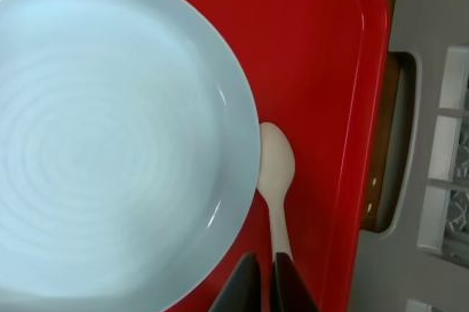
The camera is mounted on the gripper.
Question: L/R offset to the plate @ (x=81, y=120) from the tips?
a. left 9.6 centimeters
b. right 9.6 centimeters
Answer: a. left 9.6 centimeters

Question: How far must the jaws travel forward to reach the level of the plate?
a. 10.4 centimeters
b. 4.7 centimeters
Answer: a. 10.4 centimeters

